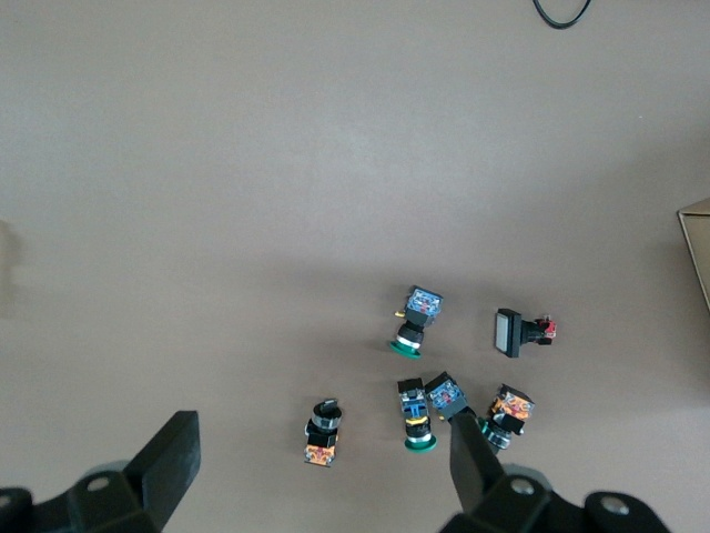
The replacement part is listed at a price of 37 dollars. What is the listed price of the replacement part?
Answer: The listed price of the replacement part is 37 dollars.
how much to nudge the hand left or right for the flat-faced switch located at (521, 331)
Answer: 0.200 m to the right
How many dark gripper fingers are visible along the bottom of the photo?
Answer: There are two dark gripper fingers visible.
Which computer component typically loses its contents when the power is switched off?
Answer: Random-access memory (RAM)
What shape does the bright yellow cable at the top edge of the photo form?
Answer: The cable at the top edge is dark rather than bright yellow, and it forms a curve.
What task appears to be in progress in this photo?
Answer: Picking up small components
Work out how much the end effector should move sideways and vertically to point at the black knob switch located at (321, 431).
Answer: 0.029 m to the left, 0.172 m down
